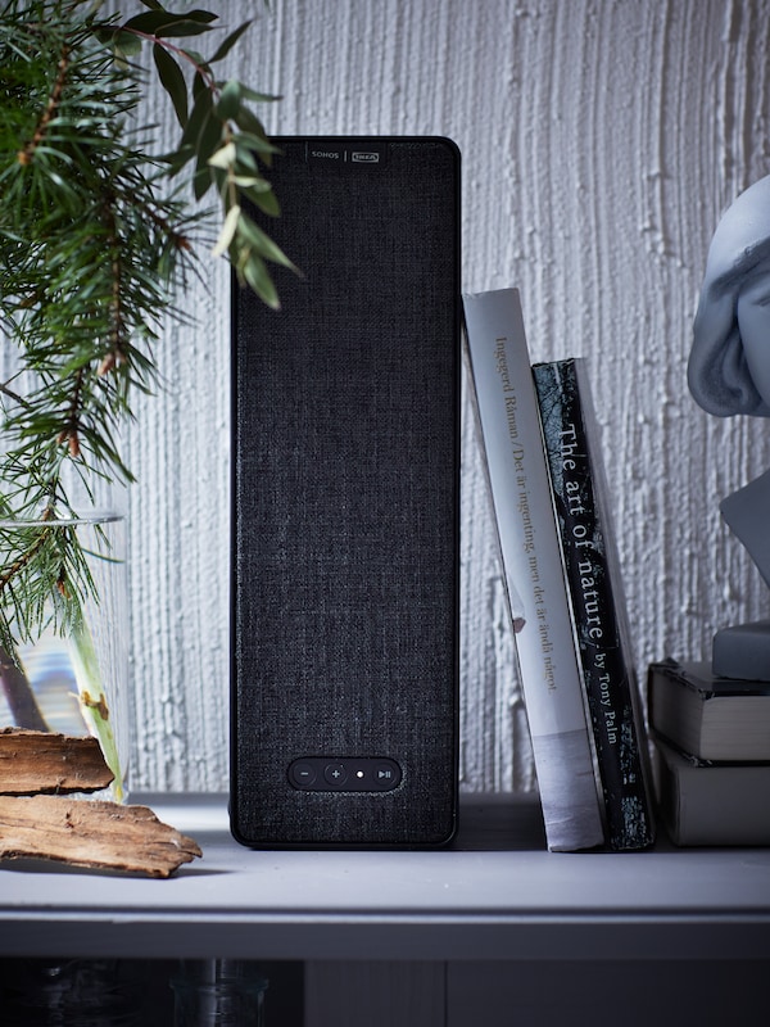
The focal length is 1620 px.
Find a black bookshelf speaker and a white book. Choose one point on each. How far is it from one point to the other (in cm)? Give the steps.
Black bookshelf speaker: at (348, 507), depth ≈ 71.0 cm
White book: at (533, 570), depth ≈ 71.1 cm
Offset in the image plane ≈ 8.6 cm
Depth offset = 71.1 − 71.0 = 0.1 cm
Straight-line distance = √(offset in the image plane² + depth offset²) = √(8.6² + 0.1²) = 8.6 cm
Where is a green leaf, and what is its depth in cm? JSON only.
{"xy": [172, 81], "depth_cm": 68.6}
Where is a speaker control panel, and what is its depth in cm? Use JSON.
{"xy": [344, 774], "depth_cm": 71.0}
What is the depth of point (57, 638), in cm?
72.2
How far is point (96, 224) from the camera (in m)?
0.64
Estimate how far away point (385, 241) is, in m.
0.71
